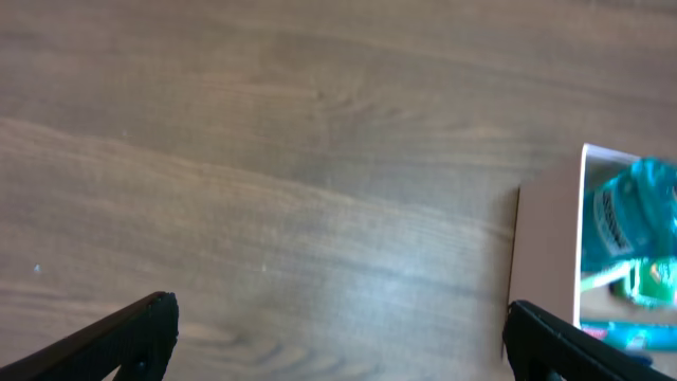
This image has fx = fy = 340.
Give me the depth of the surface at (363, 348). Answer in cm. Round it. Maybe 32 centimetres.
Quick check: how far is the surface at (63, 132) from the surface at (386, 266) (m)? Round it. Roughly 0.39 metres in a straight line.
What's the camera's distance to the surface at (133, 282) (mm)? That's 334 millimetres.
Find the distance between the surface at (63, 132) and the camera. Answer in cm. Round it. About 39 centimetres from the camera.
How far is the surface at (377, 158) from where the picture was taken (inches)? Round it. That's 15 inches.
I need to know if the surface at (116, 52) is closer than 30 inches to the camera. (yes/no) yes
